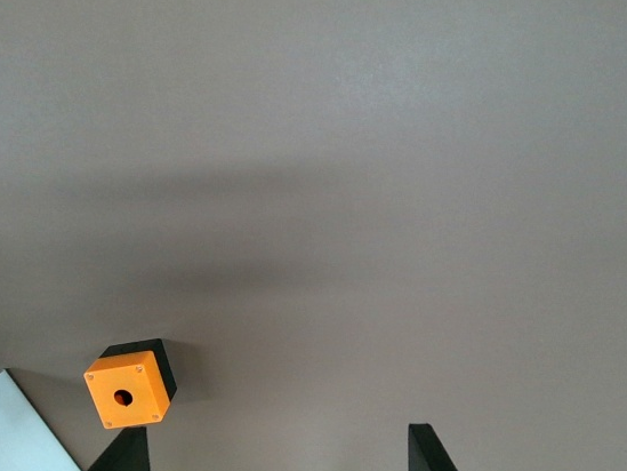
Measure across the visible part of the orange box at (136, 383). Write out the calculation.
Physical span: about 9.3 cm
Edges: (89, 391), (171, 378)
Span in pixels = sqrt((171 - 89)^2 + (391 - 378)^2) = 83 px
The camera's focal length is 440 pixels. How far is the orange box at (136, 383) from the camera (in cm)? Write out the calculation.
Distance = focal length * physical span / span in pixels = 440 * 9.3 / 83 = 49.3 cm
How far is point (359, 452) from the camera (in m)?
0.603
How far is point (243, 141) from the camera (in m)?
0.473
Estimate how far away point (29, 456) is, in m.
0.541
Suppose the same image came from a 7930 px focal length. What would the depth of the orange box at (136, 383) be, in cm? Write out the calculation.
Distance = focal length * physical span / span in pixels = 7930 * 9.3 / 83 = 888.5 cm
